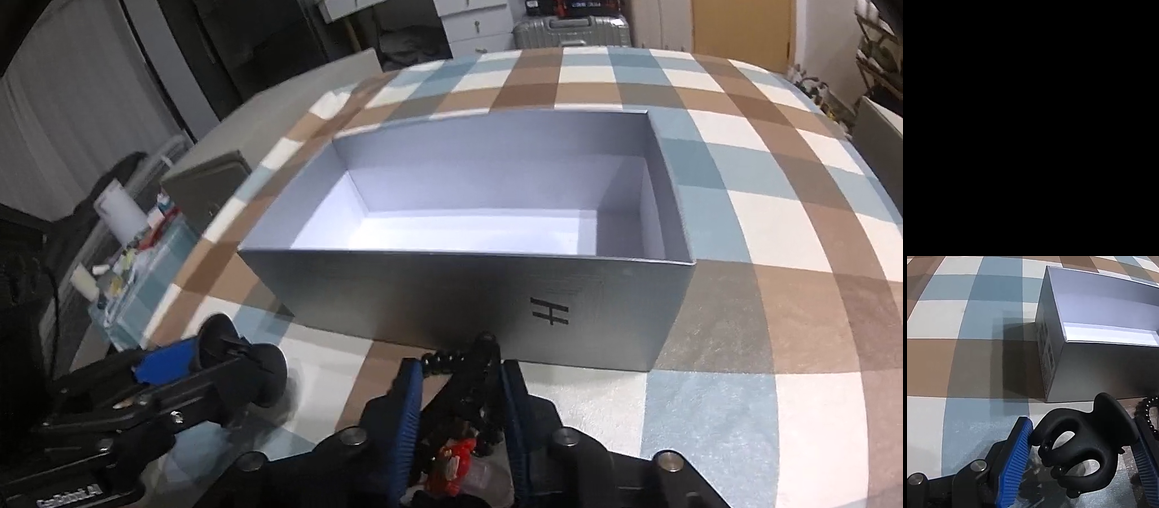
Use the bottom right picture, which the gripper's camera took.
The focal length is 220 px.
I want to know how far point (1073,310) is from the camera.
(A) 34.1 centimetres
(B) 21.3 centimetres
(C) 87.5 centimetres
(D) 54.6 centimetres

B

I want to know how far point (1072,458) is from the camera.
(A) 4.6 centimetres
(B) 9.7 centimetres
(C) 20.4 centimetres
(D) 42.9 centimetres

B

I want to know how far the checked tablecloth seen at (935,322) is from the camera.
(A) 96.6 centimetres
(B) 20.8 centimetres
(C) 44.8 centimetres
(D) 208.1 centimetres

B

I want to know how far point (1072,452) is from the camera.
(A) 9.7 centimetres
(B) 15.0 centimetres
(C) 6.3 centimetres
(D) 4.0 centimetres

A

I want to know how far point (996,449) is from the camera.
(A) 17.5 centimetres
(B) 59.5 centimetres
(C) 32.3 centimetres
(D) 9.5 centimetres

D

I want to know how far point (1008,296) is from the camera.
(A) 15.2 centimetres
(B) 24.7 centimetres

B

